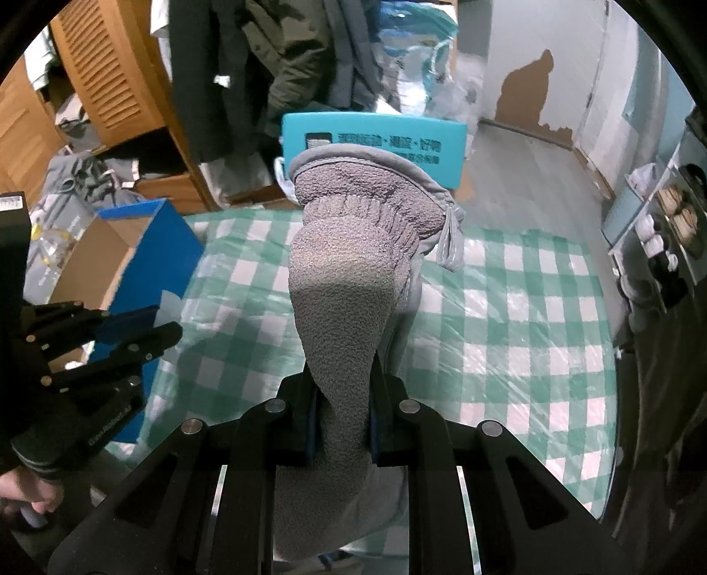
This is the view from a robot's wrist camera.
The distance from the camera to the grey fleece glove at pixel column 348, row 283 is 9.6 cm.
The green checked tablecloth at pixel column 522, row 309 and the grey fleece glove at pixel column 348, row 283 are 29.8 cm apart.
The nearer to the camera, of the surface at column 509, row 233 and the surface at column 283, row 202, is the surface at column 509, row 233.
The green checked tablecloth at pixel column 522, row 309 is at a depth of 28.9 cm.
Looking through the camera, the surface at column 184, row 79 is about 39.7 cm away.
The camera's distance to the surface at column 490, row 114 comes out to 115.0 cm.
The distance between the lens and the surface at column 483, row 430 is 6.3 cm.
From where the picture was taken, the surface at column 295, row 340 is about 30.4 cm away.
